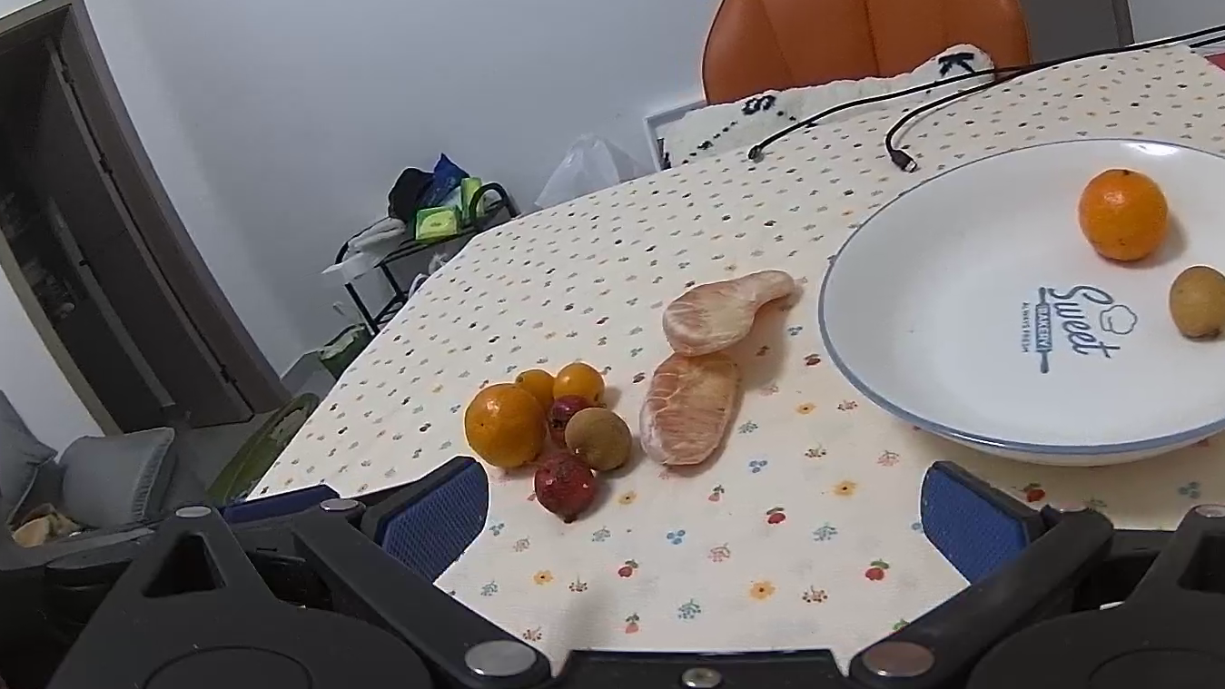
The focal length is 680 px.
### Is the small brown fruit near column 598, row 433 too wide to grasp if the fingers open to 5 cm? Answer in JSON.
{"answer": false}

### Relative to the small brown fruit near column 598, row 433, which way is the white plate near column 946, row 306 in the photo: right or left? Answer in JSON.
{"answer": "right"}

### The white plate near column 946, row 306 stays where it is. Does the small brown fruit near column 598, row 433 need to move up or down in the image to get there? Answer in JSON.
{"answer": "up"}

### Tell me if the small orange near column 1123, row 208 is up or down from the small brown fruit near column 598, row 433 in this photo. Answer in JSON.
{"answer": "up"}

### hey, in this photo is the small brown fruit near column 598, row 433 on the left or right side of the small orange near column 1123, row 208? Answer in JSON.
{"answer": "left"}

